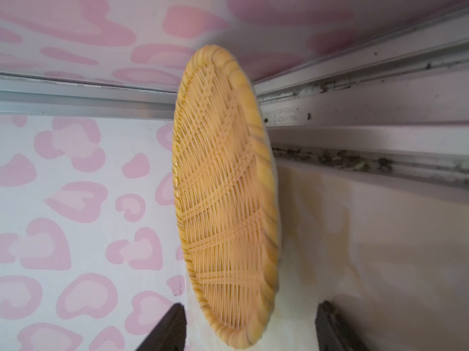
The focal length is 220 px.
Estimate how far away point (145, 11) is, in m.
0.109
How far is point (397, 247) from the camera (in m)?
0.069
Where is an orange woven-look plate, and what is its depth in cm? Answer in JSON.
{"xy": [224, 171], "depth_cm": 14.2}
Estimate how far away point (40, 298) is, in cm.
29.2
